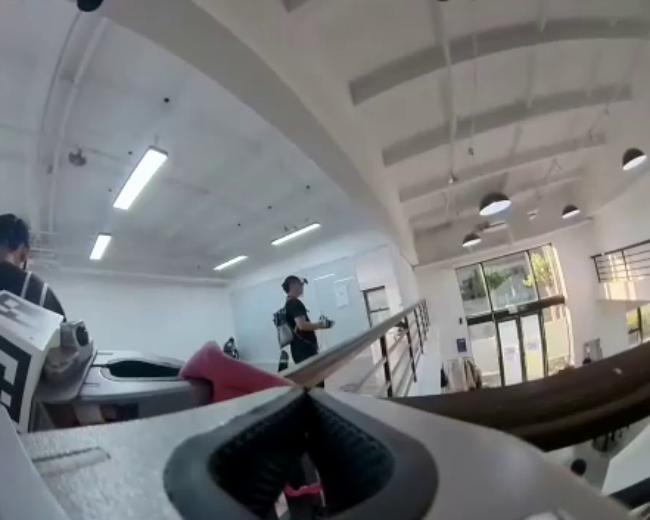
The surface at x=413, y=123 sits 2.78 meters from the camera.
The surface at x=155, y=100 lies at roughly 1.61 meters from the camera.
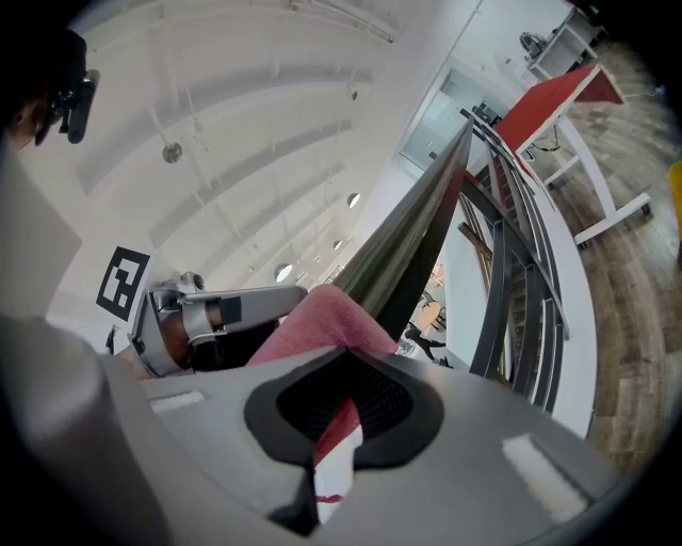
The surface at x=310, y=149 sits 2.96 meters from the camera.
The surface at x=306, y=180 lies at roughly 3.53 meters from the camera.
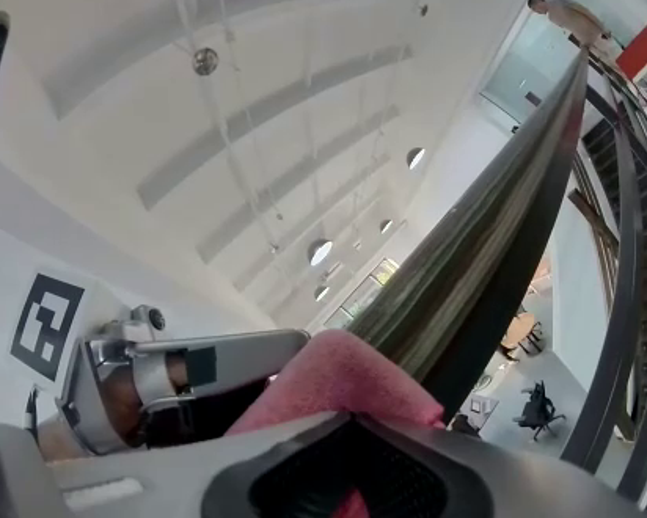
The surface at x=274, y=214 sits 4.06 meters from the camera.
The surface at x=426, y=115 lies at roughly 4.55 meters from the camera.
